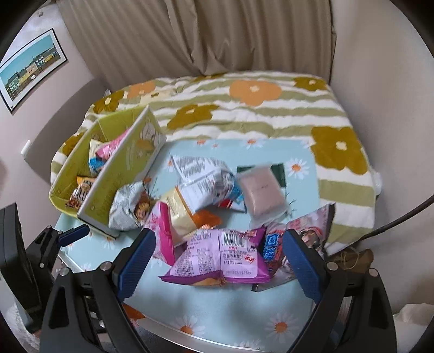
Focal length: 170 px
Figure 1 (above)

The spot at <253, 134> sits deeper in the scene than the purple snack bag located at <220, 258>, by four hundred sixty-three millimetres.
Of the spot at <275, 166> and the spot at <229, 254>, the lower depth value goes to the spot at <229, 254>.
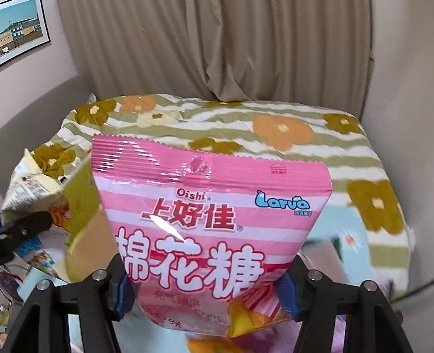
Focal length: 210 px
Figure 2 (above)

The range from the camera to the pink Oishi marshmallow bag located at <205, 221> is eighty-two millimetres.
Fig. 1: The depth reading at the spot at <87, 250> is three hundred six millimetres.
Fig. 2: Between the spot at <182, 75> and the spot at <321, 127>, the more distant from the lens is the spot at <182, 75>.
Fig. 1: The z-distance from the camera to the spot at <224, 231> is two hundred two millimetres.
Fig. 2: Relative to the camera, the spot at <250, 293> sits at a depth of eighty-nine millimetres.
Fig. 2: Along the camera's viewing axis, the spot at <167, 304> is eighty-four millimetres out.
